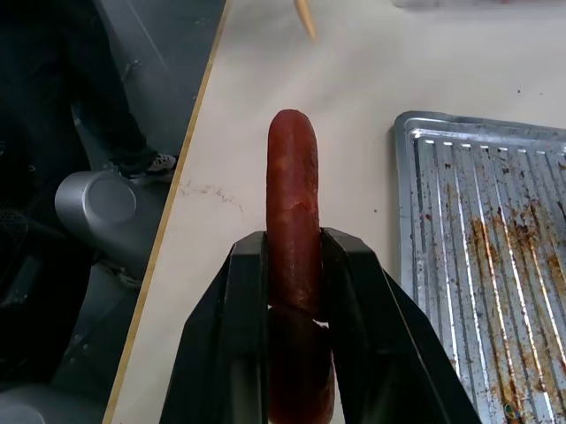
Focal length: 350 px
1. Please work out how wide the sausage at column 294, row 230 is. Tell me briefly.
The sausage at column 294, row 230: about 1.4cm.
